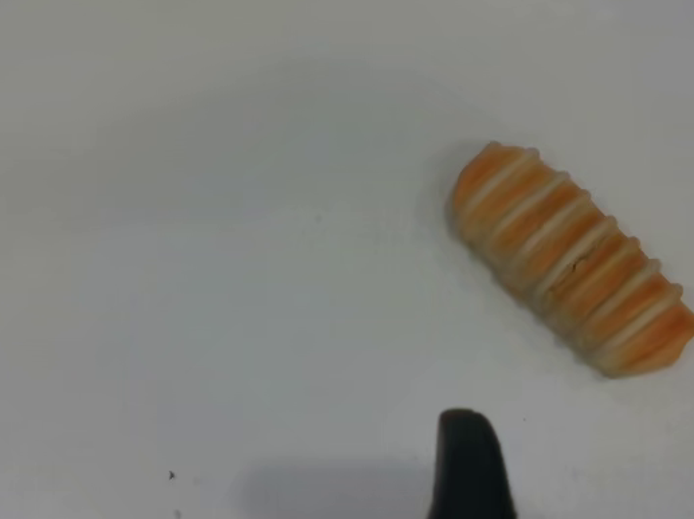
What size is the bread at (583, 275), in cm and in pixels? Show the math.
Actual size ≈ 14.7 cm
Opposite edges: (466, 165), (674, 361)
Apparent size = √((674 − 466)² + (361 − 165)²) = 286 px
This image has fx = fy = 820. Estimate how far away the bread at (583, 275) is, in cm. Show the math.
Depth = focal length × actual size / apparent size = 820 × 14.7 / 286 = 42.1 cm
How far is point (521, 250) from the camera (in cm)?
42.9
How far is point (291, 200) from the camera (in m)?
0.481
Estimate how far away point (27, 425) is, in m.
0.450
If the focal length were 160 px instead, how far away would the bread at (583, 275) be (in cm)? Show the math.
Depth = focal length × actual size / apparent size = 160 × 14.7 / 286 = 8.2 cm
